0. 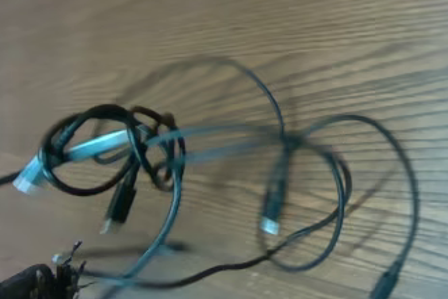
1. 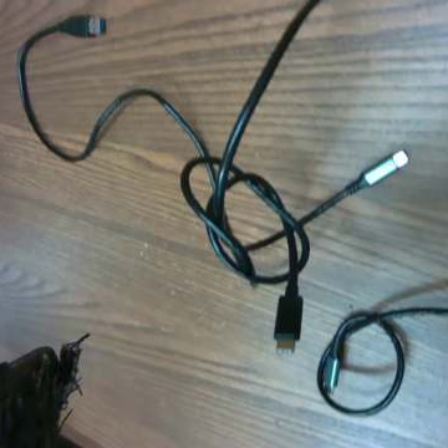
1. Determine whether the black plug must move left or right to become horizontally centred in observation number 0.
left
